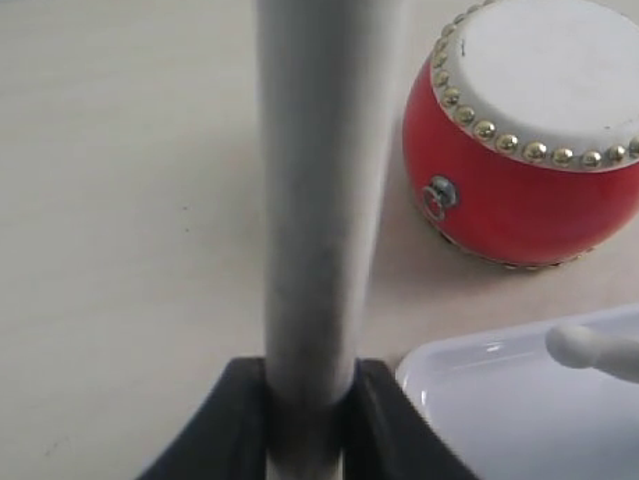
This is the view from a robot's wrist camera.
Prompt: depth of the red drum seen at <543, 134>
In centimeters, please.
Response: Roughly 32.8 cm from the viewpoint.

Prompt: For pixel <607, 219> and pixel <404, 237>, whose distance to the camera is larger?
Response: Pixel <404, 237> is more distant.

Prompt: how about pixel <274, 81>, is it farther than 15 cm from the camera
Return a boolean.
Response: false

Prompt: What's the distance from my viewpoint to pixel <36, 178>? In centimeters, please.
Response: Maybe 44.2 cm.

Prompt: Tell me the distance between the camera and pixel <0, 381>. In centimeters, please.
Response: It's roughly 36.1 cm from the lens.

Prompt: Compute the depth of pixel <151, 451> in camera coordinates. In centimeters, please.
Response: It's 34.2 cm away.

